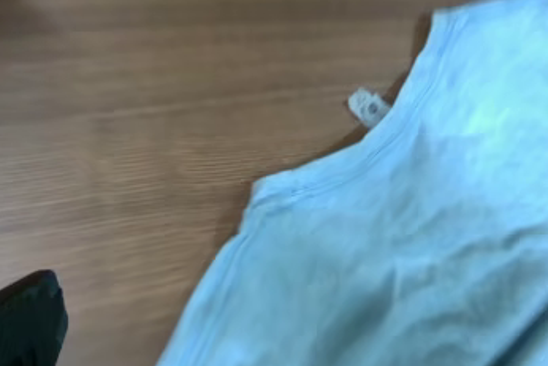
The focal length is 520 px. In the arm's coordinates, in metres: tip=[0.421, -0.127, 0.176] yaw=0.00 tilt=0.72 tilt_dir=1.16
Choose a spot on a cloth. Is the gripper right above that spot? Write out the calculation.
Cloth: at (385, 279)
Going straight down, the gripper lands at: (197, 242)
Gap right in the image ≈ 0.110 m
Gap up in the image ≈ -0.022 m
Image right, in the arm's axes = (cos(yaw), sin(yaw)) = (cos(0.00), sin(0.00)) = (1.000, 0.000)
Image up, in the arm's axes = (-sin(yaw), cos(yaw)) = (0.000, 1.000)
Move = gap right × image right + gap up × image up = 0.110 × (1.000, 0.000) + (-0.022) × (0.000, 1.000) = (0.110, -0.022) m
Target = tip + move = (0.421, -0.127) + (0.110, -0.022) = (0.531, -0.149) m
Distance to move = √(0.110² + (-0.022)²) = 0.112 m
Lined up (within 0.02 m)? 0.112 ≥ 0.02, so no
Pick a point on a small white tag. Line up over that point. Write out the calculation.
Small white tag: at (368, 105)
Going straight down, the gripper lands at: (197, 242)
Gap right in the image ≈ 0.099 m
Gap up in the image ≈ 0.082 m
Image right, in the arm's axes = (cos(yaw), sin(yaw)) = (cos(0.00), sin(0.00)) = (1.000, 0.000)
Image up, in the arm's axes = (-sin(yaw), cos(yaw)) = (0.000, 1.000)
Move = gap right × image right + gap up × image up = 0.099 × (1.000, 0.000) + 0.082 × (0.000, 1.000) = (0.099, 0.082) m
Target = tip + move = (0.421, -0.127) + (0.099, 0.082) = (0.520, -0.045) m
Distance to move = √(0.099² + 0.082²) = 0.129 m
Lined up to begin with (within 0.02 m)? 0.129 ≥ 0.02, so no
